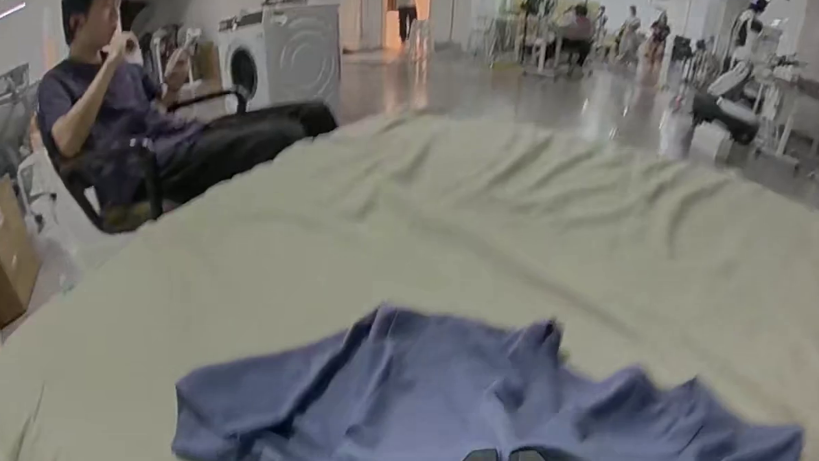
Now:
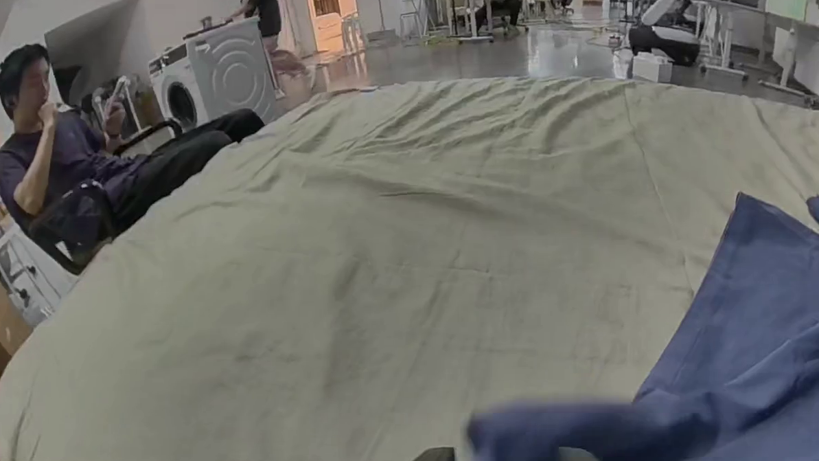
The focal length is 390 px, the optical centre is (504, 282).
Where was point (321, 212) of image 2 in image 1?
[436, 278]
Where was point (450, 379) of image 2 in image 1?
out of view
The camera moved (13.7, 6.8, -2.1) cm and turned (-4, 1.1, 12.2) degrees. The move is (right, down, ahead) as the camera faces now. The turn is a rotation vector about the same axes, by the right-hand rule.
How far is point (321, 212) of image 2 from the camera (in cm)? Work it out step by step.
In image 1: (436, 278)
Lens distortion: too large to triangulate
Depth by eye ≈ 43.2 cm
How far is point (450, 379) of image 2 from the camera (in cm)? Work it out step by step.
In image 1: out of view, so can't triangulate
Depth by eye ≈ 25.5 cm
